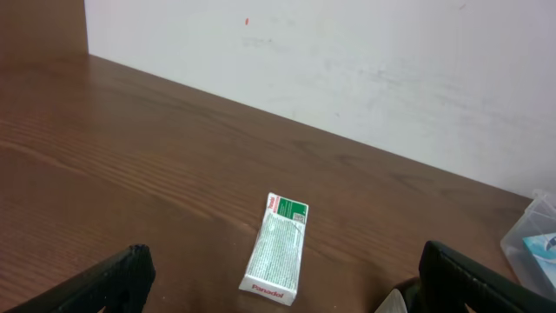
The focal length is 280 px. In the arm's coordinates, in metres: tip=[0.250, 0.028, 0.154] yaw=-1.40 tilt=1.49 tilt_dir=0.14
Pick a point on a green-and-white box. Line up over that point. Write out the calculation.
Green-and-white box: at (271, 278)
Going straight down, the gripper lands: below the image
Error right in the image ≈ 0.033 m
Error up in the image ≈ 0.095 m
Image right, in the arm's axes = (cos(yaw), sin(yaw)) = (cos(-1.40), sin(-1.40)) = (0.170, -0.985)
Image up, in the arm's axes = (-sin(yaw), cos(yaw)) = (0.985, 0.170)
Move = error right × image right + error up × image up = 0.033 × (0.170, -0.985) + 0.095 × (0.985, 0.170) = (0.099, -0.016) m
Target = tip + move = (0.250, 0.028) + (0.099, -0.016) = (0.349, 0.012) m
Distance to move = √(0.099² + (-0.016)²) = 0.100 m
Lined up already (within 0.02 m)? 0.100 ≥ 0.02, so no
